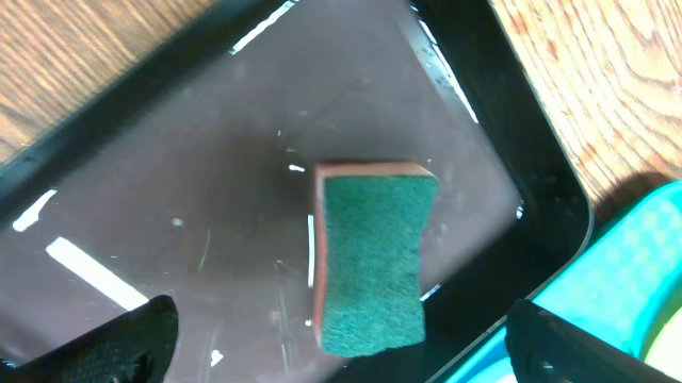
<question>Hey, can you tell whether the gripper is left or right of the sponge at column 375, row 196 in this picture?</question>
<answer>Left.</answer>
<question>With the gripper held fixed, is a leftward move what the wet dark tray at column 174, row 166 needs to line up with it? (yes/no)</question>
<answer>No.</answer>
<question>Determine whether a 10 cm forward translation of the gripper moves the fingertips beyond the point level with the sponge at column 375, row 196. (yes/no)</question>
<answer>Yes.</answer>
